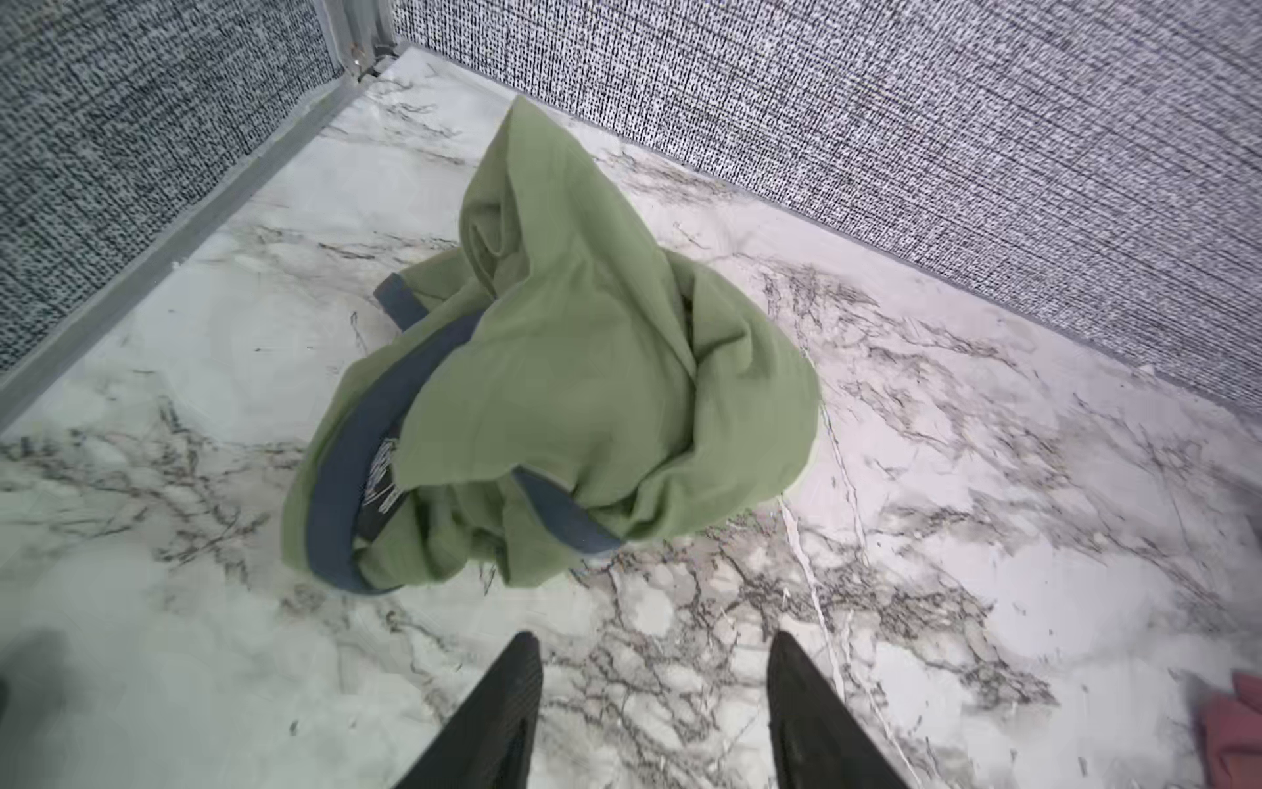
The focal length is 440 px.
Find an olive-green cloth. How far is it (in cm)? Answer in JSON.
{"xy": [580, 382], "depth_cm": 15.3}
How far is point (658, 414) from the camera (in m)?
0.169
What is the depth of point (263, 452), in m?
0.207
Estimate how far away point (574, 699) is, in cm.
19.9
